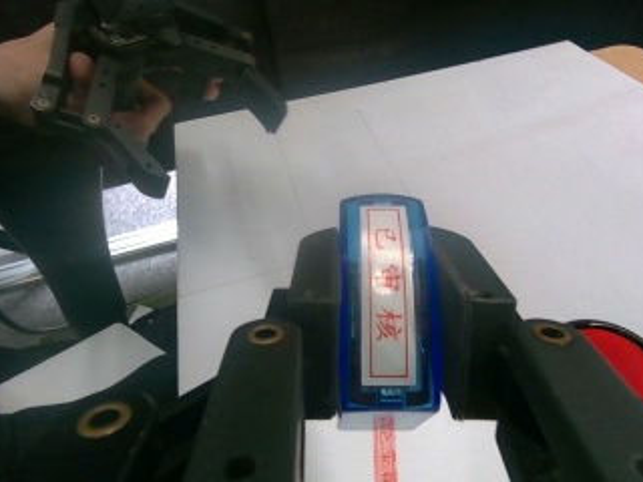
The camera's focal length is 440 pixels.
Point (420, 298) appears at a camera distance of 8.7 centimeters.
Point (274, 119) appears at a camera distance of 30.5 centimeters.
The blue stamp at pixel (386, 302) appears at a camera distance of 8.6 centimeters.
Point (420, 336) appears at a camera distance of 8.4 centimeters.
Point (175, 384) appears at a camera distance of 30.4 centimeters.
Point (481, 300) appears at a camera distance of 7.2 centimeters.
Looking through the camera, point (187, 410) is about 6.9 centimeters away.
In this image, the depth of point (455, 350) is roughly 7.9 centimeters.
